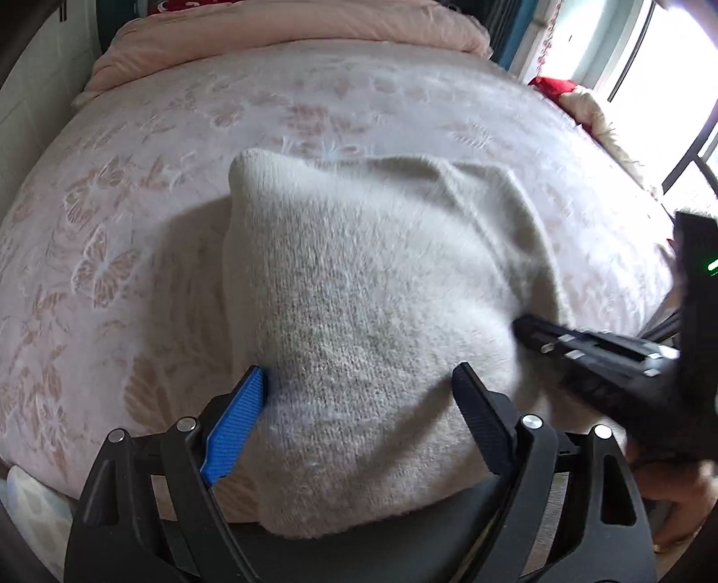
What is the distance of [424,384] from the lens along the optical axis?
0.389 feet

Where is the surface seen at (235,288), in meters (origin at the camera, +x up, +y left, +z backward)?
(0.003, 0.069, -0.145)

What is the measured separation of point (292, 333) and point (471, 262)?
116mm

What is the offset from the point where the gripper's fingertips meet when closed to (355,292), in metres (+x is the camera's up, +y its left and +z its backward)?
(0.035, 0.001, -0.002)

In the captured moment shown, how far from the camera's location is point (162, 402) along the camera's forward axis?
14.6 cm

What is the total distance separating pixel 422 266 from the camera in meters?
0.148

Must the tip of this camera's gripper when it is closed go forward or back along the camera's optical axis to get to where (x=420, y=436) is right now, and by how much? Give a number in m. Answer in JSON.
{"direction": "back", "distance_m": 0.021}

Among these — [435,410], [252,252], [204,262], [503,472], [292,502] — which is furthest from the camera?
[204,262]

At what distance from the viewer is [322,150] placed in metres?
0.291

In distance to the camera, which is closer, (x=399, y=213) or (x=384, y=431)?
(x=384, y=431)

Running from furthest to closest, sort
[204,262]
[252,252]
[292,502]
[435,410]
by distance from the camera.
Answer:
[204,262] > [252,252] > [435,410] > [292,502]

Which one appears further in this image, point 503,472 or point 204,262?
point 204,262

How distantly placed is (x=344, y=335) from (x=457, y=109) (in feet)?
1.729

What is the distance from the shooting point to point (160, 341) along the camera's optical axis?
0.165 metres

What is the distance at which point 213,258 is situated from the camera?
204mm

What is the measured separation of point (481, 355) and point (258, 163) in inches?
7.76

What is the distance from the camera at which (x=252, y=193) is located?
163 mm

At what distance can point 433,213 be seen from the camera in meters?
0.174

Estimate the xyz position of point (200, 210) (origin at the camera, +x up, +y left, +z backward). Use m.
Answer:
(0.080, 0.150, -0.227)

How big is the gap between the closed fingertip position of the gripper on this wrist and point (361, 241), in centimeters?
6.5

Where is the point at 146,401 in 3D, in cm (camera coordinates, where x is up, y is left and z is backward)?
(-7.7, 15.1, -14.3)

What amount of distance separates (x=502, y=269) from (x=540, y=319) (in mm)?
45

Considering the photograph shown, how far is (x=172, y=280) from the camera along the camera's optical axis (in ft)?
0.621

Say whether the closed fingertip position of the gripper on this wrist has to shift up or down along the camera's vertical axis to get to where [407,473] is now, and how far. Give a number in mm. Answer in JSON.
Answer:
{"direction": "down", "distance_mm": 44}

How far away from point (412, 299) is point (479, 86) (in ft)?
2.704

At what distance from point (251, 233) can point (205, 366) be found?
9.5cm

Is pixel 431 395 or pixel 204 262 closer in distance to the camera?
pixel 431 395
